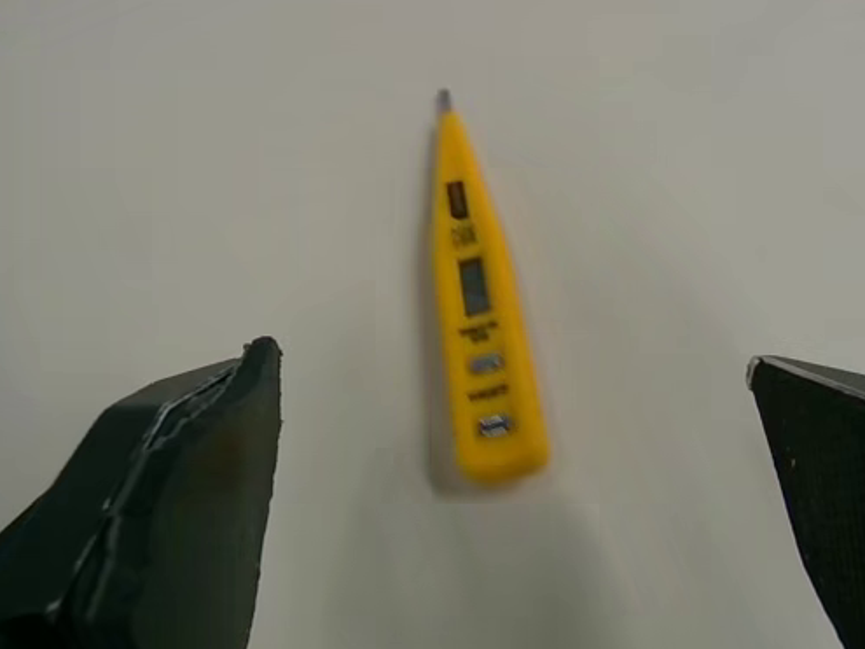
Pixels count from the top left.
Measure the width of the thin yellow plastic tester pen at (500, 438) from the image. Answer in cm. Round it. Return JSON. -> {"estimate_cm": 2}
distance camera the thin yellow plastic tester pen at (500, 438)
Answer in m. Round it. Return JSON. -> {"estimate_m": 0.14}
